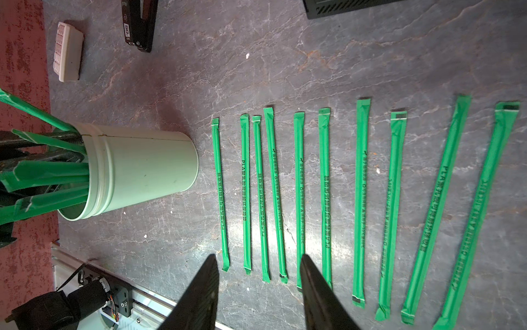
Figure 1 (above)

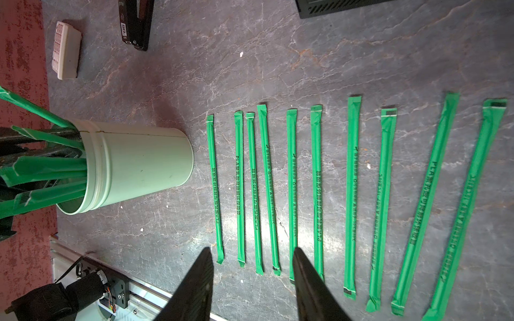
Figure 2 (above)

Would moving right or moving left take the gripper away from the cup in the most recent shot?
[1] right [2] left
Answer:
[1] right
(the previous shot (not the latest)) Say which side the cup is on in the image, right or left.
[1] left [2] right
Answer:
[1] left
